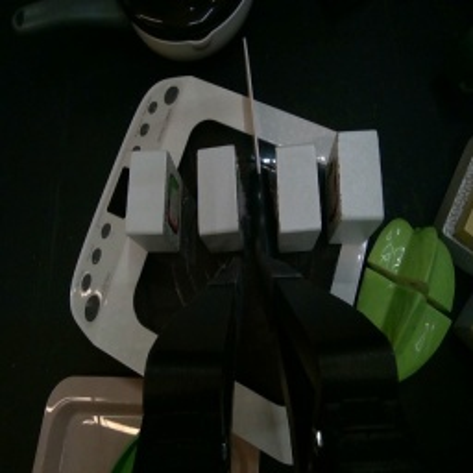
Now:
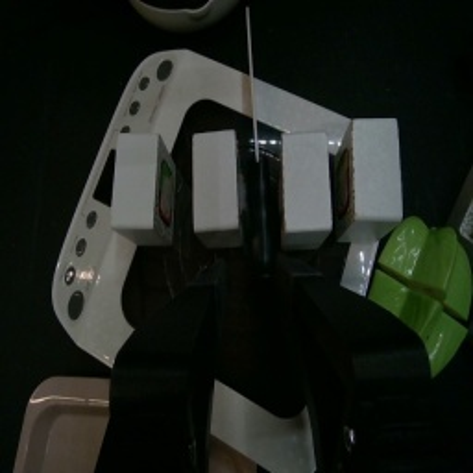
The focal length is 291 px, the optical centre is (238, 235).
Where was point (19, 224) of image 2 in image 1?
[38, 238]
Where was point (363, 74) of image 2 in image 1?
[351, 93]
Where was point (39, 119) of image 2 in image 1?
[57, 142]
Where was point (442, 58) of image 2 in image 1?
[423, 76]
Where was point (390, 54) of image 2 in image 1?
[376, 74]
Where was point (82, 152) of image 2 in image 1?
[96, 171]
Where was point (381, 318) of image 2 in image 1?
on the gripper
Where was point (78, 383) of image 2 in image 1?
[93, 383]
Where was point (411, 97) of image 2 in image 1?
[396, 111]
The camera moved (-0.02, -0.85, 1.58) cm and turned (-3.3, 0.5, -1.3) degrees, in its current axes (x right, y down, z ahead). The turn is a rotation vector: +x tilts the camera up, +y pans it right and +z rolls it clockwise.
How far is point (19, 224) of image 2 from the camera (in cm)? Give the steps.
In image 1: (38, 238)
Lens distortion: small
Corrected for the turn = (38, 238) rotated by (3.3, -0.5, 1.3) degrees = (34, 217)
Shift in x = 34 - 19 = 15 px
Pixels from centre = 34 - 238 = -204 px
Depth = (focal length × move right - pixels from centre × move ahead) / shift = (291 × (-0.02) - (-204) × 1.58) / 15 = (-5.82 - (-322.32)) / 15 = 316.5 / 15 = 21.1 cm
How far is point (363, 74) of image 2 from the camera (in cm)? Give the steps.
In image 1: (351, 93)
Lens distortion: small, but non-square pixels can throw off triangulation
Depth by eye ≈ 20.8 cm
